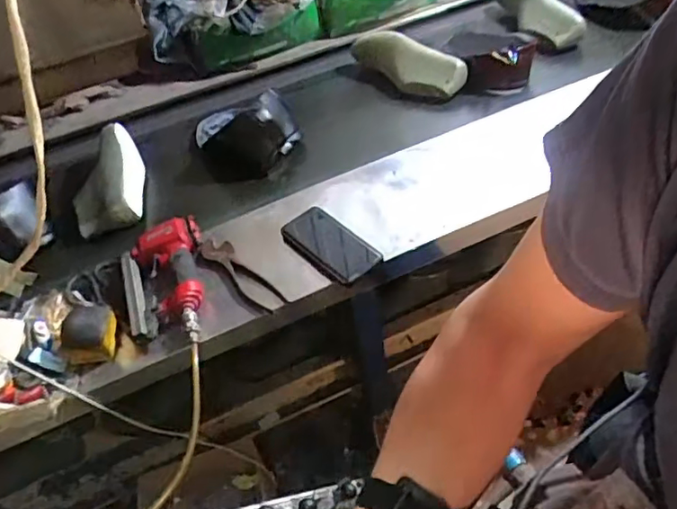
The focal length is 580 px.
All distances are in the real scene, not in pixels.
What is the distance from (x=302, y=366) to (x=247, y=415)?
17.6 centimetres

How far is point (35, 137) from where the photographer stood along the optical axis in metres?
0.749

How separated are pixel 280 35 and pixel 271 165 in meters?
0.348

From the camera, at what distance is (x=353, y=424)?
5.009 ft

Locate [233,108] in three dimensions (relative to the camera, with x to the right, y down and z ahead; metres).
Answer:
(-0.232, -0.322, 1.274)

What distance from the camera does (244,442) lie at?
142.0 cm

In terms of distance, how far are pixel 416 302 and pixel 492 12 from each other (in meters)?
0.691

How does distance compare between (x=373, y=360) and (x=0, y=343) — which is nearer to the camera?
(x=0, y=343)

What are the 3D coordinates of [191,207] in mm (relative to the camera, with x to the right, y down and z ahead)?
(-288, -93, 1140)

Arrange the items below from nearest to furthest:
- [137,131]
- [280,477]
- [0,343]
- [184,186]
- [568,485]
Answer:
[568,485], [0,343], [184,186], [137,131], [280,477]

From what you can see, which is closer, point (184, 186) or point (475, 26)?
point (184, 186)

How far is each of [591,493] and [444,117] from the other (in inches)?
34.01

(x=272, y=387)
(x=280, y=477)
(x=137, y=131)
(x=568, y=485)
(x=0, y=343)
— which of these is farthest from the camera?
(x=280, y=477)

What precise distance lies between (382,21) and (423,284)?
61.9 cm

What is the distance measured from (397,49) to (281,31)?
0.277 m

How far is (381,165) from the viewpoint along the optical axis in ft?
3.444

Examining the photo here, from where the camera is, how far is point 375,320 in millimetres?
1410

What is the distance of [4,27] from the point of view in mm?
677

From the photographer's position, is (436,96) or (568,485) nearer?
(568,485)

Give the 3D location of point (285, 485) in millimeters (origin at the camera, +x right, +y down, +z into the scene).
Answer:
(-138, 601, 1512)

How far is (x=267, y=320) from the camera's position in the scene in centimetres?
88.7

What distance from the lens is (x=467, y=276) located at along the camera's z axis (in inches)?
54.84

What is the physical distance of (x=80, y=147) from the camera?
3.853ft
